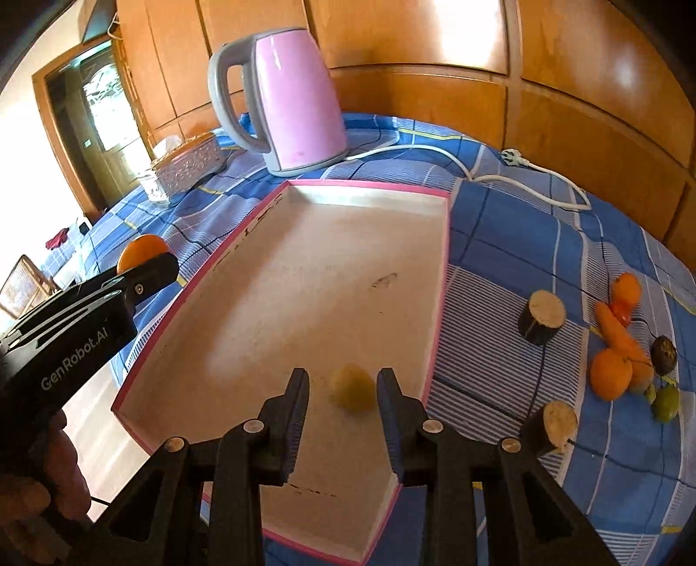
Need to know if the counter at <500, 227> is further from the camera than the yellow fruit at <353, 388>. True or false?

true

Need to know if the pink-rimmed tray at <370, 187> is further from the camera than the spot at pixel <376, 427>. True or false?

true

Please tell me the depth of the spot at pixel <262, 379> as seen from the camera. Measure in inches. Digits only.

6.6

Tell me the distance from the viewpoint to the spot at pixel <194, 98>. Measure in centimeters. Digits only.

62.0

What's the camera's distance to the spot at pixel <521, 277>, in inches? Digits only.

7.9

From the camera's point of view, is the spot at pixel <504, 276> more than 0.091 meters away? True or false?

true

